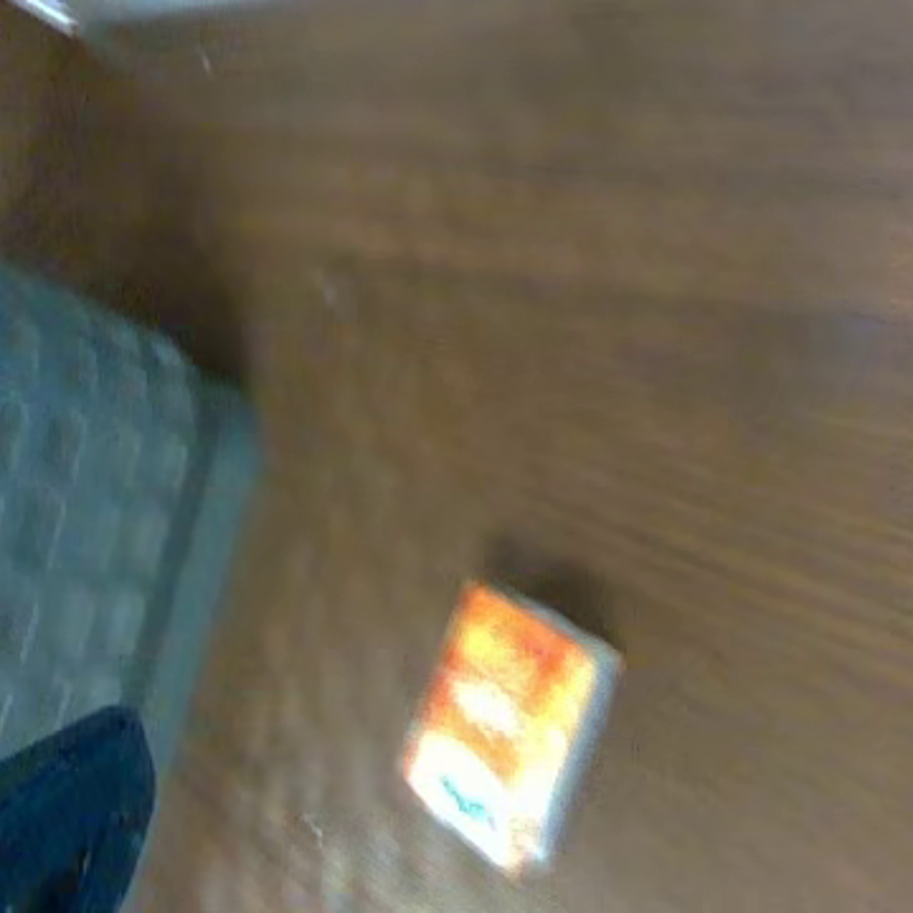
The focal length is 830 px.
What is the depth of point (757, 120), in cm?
28.6
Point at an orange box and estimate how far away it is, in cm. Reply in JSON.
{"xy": [511, 724], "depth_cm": 26.2}
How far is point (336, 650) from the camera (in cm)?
34.4
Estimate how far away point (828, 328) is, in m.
0.259
